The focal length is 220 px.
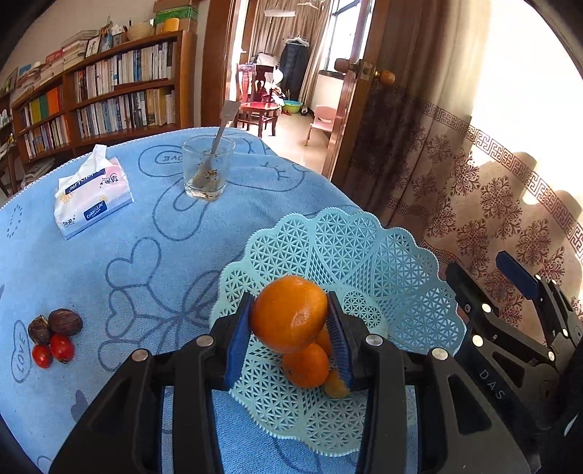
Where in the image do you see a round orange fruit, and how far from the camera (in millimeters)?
(289,314), 99 millimeters

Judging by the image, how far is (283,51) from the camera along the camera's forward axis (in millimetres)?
3175

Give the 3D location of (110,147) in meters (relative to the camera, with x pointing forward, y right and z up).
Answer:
(0.310, -0.354, 0.184)

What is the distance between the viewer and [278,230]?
0.205 m

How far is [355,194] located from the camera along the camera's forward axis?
105.8 centimetres

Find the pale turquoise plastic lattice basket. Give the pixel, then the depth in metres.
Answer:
(364, 255), 0.229 metres

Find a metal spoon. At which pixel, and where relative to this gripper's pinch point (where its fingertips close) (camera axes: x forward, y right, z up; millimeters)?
(207, 167), offset (132, -103, 127)

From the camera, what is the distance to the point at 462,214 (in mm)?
513

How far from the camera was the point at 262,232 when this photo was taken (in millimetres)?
195

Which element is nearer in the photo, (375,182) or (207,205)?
(207,205)

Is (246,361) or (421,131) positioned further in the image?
(421,131)

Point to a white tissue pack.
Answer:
(90,198)

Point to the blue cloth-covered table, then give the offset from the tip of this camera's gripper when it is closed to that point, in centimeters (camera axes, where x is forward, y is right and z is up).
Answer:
(153, 263), offset (8.0, -14.7, 1.0)

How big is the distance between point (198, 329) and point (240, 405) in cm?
7.7

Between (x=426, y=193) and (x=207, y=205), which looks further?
(x=426, y=193)

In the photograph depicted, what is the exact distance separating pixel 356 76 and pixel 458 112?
36.8 cm

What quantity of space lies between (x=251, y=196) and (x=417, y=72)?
89.1 centimetres

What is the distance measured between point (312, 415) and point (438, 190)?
857 mm

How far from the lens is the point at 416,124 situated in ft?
2.089

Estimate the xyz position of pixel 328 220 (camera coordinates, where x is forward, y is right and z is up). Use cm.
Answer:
(22.1, 3.9, 2.0)

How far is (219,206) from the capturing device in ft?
0.936

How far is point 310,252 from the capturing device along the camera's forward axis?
0.225 meters
